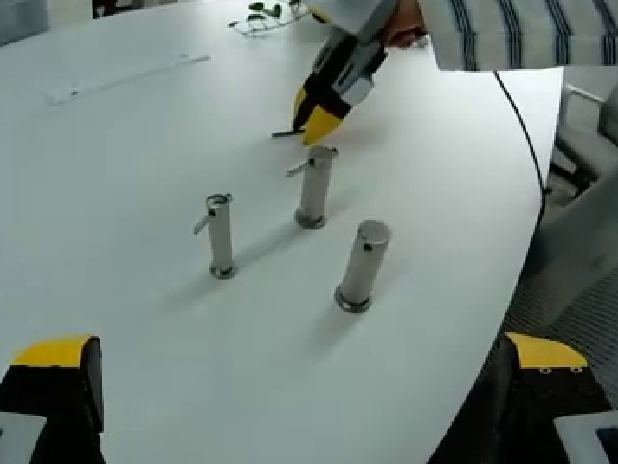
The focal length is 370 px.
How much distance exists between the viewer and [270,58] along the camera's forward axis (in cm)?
60.3

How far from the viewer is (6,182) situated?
0.279 metres

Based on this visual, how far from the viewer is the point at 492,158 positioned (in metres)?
0.425

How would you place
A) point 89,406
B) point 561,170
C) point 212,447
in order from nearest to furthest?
1. point 89,406
2. point 212,447
3. point 561,170

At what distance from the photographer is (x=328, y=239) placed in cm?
28.9

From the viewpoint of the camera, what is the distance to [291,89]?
0.502 meters

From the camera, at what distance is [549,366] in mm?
84

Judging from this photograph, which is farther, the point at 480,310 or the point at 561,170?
the point at 561,170

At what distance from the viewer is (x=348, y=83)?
33.2 centimetres

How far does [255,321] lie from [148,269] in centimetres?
8.7

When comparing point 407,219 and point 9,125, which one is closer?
point 407,219

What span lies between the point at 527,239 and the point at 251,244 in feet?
0.852

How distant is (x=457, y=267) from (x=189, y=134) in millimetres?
304

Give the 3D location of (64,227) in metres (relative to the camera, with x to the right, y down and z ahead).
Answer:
(-0.201, 0.003, 0.255)

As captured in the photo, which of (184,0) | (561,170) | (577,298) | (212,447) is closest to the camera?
(212,447)

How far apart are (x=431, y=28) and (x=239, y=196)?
0.237 m

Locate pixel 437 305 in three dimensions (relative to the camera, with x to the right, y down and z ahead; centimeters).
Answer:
(9.3, 5.5, 25.2)

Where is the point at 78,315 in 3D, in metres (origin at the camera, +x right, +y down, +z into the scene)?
(-0.151, 0.061, 0.205)

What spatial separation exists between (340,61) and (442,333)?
280mm

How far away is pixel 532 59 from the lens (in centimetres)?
27.3

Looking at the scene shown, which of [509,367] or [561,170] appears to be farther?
[561,170]

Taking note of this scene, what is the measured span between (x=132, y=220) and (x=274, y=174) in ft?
0.458

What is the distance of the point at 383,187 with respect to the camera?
1.143 feet
